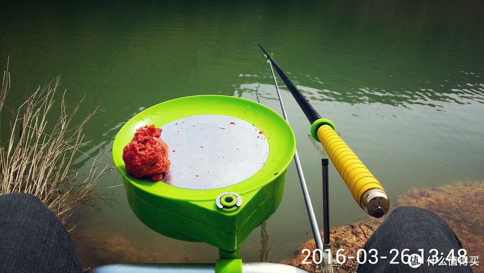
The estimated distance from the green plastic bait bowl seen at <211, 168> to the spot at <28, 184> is 32.9 centimetres.
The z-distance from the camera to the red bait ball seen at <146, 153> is 38.8 centimetres.
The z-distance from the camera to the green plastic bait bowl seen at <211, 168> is 44.1 centimetres.
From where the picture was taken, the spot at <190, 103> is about 59.6 centimetres away.
